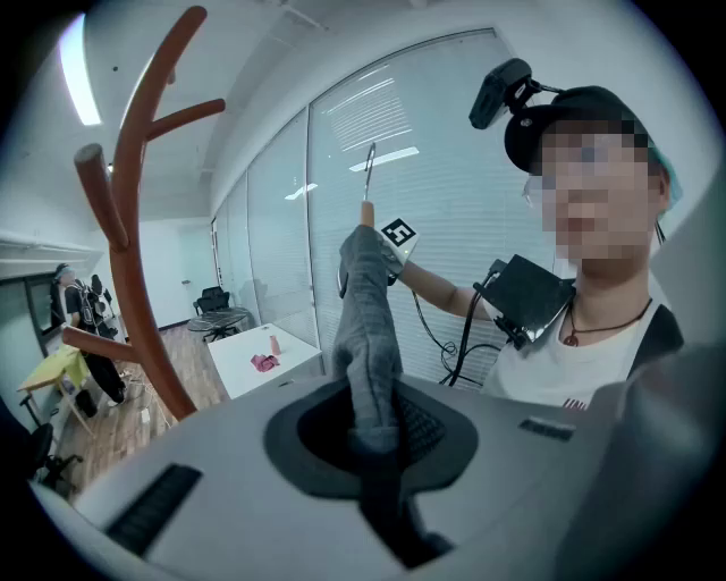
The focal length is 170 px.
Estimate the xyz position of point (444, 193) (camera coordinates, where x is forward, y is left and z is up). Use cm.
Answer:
(50.6, -27.0, 32.4)

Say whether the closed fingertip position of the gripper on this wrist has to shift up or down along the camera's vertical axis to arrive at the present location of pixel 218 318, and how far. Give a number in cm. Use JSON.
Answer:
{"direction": "down", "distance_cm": 33.7}

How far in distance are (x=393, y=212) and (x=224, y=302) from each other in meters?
2.857

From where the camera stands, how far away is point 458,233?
0.511 m

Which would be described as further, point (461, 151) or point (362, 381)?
point (461, 151)

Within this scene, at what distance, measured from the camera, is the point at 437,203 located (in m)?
0.528

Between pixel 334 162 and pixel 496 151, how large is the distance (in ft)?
2.255

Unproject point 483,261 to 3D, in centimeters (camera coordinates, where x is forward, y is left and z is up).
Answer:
(48.5, -38.6, 8.9)

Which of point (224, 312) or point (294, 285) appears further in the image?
point (224, 312)

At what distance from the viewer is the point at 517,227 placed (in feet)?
1.314

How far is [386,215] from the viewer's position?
2.110 feet

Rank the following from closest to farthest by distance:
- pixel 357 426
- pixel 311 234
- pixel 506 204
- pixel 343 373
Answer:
pixel 357 426, pixel 343 373, pixel 506 204, pixel 311 234

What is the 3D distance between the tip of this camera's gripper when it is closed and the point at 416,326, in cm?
60.6

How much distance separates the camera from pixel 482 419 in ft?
0.161

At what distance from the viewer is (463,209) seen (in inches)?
19.07

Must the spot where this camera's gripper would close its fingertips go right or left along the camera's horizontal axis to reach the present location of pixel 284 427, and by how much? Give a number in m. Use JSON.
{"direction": "left", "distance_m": 0.037}

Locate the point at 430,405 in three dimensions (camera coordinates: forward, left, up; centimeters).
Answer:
(6.2, -2.8, -5.0)

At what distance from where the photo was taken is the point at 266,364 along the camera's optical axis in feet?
3.222

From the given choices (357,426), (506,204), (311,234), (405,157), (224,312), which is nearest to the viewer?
(357,426)

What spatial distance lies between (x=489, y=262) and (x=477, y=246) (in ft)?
0.214

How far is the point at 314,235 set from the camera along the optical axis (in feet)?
2.951

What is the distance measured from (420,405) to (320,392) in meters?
0.046

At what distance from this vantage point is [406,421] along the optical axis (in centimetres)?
6.9

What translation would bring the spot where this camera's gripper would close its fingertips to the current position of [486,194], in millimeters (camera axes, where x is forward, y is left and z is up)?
(322, -375, 351)

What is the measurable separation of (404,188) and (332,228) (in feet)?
1.283

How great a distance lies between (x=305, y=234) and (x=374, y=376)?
995 millimetres

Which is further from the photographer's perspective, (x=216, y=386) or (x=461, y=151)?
(x=216, y=386)
